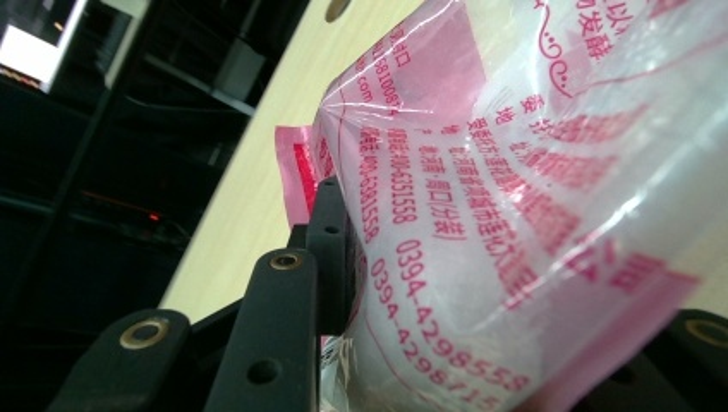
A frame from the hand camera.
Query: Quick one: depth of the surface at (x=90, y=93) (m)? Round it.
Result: around 1.3 metres
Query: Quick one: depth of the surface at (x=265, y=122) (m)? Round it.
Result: around 0.5 metres
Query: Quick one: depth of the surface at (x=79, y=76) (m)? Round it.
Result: around 1.3 metres
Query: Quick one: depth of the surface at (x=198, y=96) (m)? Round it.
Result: around 1.7 metres
